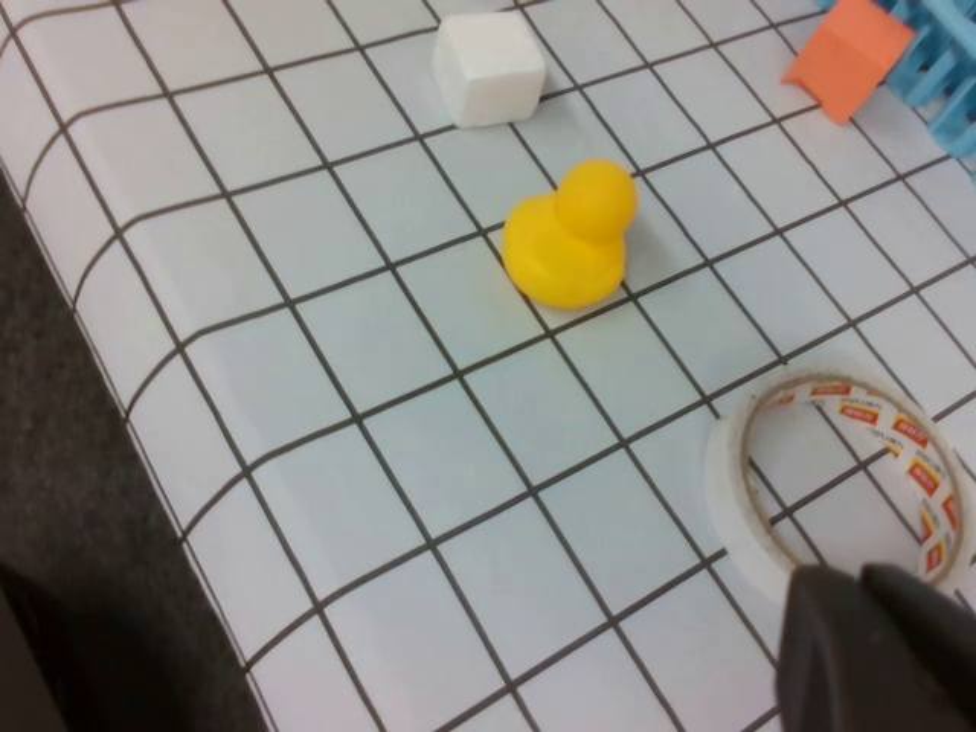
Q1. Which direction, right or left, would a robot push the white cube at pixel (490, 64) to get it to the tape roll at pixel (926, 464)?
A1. right

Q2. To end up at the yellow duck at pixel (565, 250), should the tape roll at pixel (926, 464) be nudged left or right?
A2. left

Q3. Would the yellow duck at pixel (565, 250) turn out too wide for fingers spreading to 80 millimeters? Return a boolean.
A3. false

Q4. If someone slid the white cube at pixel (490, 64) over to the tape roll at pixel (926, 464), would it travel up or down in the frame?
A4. down

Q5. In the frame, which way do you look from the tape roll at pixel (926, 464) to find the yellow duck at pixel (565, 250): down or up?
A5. up

